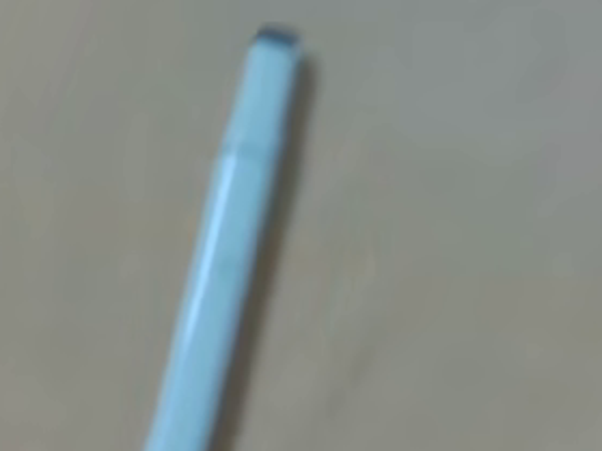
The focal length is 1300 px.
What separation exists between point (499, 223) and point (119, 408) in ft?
0.36

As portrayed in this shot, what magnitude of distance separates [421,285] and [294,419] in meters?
0.05

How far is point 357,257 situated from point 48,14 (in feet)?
0.35

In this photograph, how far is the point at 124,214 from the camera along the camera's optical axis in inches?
13.43

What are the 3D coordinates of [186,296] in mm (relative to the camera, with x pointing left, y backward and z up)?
(29, -325, -18)

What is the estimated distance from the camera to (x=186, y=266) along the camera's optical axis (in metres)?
0.34

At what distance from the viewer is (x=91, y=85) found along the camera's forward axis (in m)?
0.35

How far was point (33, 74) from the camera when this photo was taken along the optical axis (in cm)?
34.8

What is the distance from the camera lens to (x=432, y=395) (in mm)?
336

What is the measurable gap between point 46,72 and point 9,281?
0.06 m

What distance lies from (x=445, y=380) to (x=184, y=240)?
0.253 feet

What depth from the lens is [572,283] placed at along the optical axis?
345 mm

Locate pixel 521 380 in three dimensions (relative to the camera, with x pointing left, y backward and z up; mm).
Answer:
(-57, -339, -40)

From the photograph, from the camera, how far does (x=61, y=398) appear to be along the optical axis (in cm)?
33.0

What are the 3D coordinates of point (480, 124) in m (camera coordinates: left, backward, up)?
(-0.048, -0.353, 0.027)

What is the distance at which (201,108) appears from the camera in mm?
348

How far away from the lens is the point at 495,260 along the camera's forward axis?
34.5 centimetres

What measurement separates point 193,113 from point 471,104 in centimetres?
7.5
